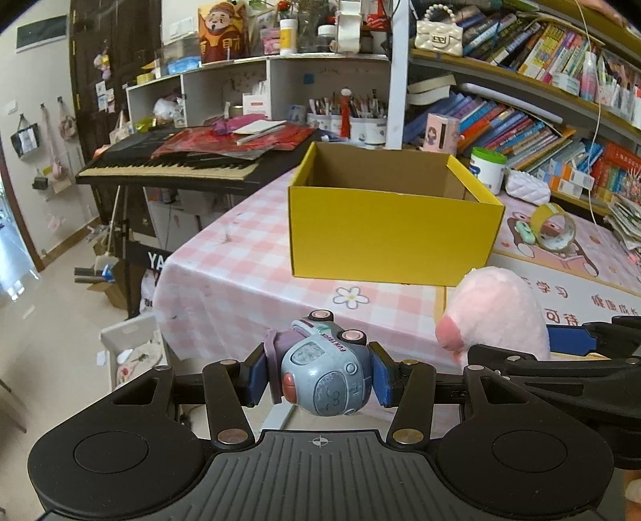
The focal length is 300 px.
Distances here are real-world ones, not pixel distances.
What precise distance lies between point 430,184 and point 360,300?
0.914ft

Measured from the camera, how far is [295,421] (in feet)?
3.059

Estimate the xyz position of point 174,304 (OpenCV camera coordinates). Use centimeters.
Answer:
(-23.7, 4.5, 43.6)

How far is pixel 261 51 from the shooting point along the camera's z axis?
79.2 centimetres

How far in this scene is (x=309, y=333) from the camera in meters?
0.142

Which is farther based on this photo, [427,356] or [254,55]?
[254,55]

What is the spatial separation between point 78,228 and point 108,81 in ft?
4.091

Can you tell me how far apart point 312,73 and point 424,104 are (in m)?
0.489

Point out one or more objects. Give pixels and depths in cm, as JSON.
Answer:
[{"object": "open yellow cardboard box", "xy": [394, 229], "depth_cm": 31.3}, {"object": "keyboard piano", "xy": [172, 166], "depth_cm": 72.2}, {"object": "small grey-blue toy car", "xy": [322, 372], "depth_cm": 11.8}]

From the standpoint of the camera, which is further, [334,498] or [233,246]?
[233,246]

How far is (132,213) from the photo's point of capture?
1733mm

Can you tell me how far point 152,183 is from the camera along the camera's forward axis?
721 mm

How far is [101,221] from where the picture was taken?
2055 millimetres

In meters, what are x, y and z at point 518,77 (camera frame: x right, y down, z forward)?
(0.500, -0.505, 0.509)

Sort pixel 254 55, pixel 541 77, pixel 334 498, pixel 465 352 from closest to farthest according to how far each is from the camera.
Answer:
pixel 334 498
pixel 465 352
pixel 541 77
pixel 254 55

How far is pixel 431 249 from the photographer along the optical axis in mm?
325

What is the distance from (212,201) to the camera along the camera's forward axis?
3.823 feet

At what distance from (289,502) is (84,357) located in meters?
1.567
